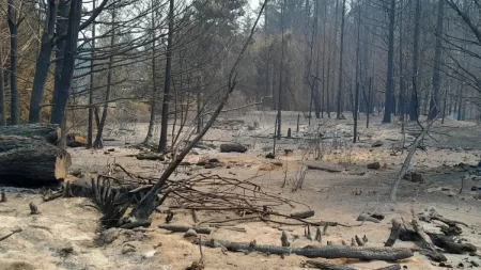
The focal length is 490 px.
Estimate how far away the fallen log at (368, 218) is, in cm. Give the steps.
Endpoints: (356, 218), (380, 221)
True size ~ 32.6 cm
Apparent size = sqrt((380 - 356)**2 + (221 - 218)**2) = 24 px
Depth = focal length * true size / apparent size = 490 * 32.6 / 24 = 665.6 cm
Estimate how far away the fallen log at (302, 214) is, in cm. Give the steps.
Endpoints: (291, 216), (315, 212)
True size ~ 32.8 cm
Apparent size = sqrt((315 - 291)**2 + (216 - 212)**2) = 24 px
Depth = focal length * true size / apparent size = 490 * 32.8 / 24 = 669.7 cm
